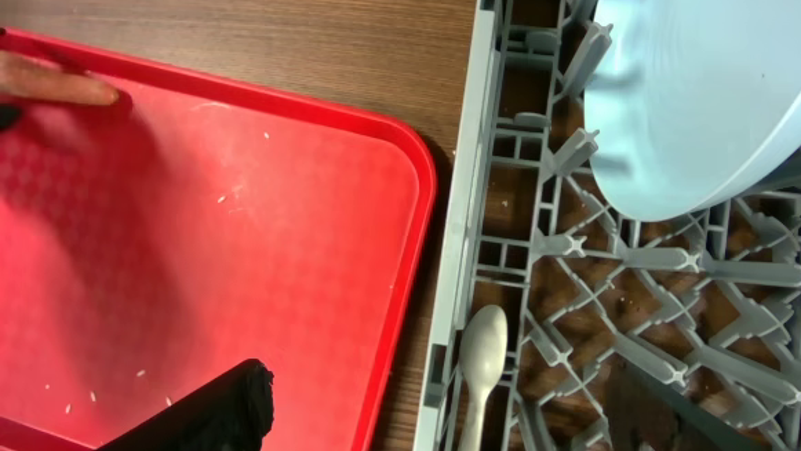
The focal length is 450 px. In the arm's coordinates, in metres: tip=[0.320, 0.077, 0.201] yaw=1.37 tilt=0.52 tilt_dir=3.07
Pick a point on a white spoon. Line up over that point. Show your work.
White spoon: at (485, 335)
Going straight down, the gripper lands at: (455, 314)
Gap right in the image ≈ 0.015 m
Gap up in the image ≈ -0.020 m
Image right, in the arm's axes = (cos(yaw), sin(yaw)) = (cos(1.37), sin(1.37)) = (0.199, 0.980)
Image up, in the arm's axes = (-sin(yaw), cos(yaw)) = (-0.980, 0.199)
Move = gap right × image right + gap up × image up = 0.015 × (0.199, 0.980) + (-0.020) × (-0.980, 0.199) = (0.023, 0.011) m
New position = tip + move = (0.320, 0.077) + (0.023, 0.011) = (0.343, 0.088) m
Distance to move = √(0.023² + 0.011²) = 0.025 m
Lined up to begin with (within 0.02 m)? 0.025 ≥ 0.02, so no
